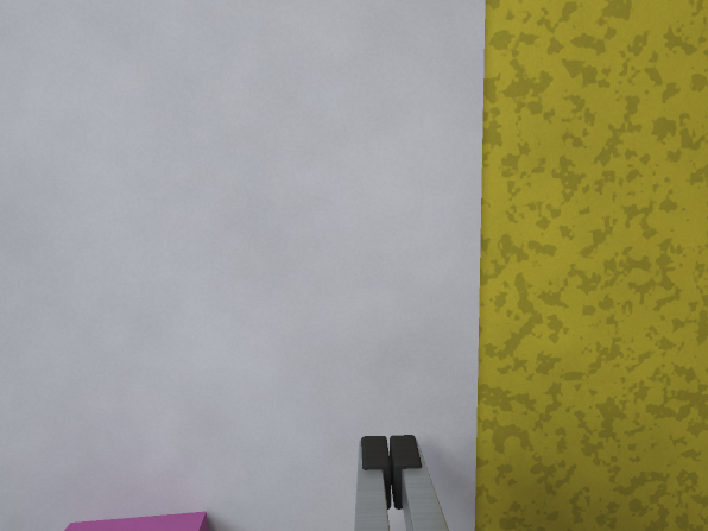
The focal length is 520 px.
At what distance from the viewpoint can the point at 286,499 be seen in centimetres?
18.2

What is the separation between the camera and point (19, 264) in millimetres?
165

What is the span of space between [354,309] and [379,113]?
0.204 ft

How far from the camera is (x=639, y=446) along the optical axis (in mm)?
183

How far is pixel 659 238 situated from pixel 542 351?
5.3 centimetres

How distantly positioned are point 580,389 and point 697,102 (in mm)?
99

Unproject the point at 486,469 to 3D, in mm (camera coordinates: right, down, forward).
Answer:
(47, 72, 183)

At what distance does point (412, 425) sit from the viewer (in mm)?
178

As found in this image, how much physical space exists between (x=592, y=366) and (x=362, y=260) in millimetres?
87

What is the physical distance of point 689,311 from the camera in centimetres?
17.5

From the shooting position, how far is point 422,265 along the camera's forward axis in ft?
0.553

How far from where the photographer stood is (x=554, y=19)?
6.17 inches

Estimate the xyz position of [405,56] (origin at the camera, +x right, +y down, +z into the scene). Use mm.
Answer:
(16, -63, 157)

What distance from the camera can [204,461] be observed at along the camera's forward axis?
0.587ft

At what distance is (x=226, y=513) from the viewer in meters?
0.183

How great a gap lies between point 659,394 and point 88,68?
0.213 meters

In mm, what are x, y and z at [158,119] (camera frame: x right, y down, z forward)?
(-59, -44, 158)

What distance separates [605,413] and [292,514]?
11.5 cm
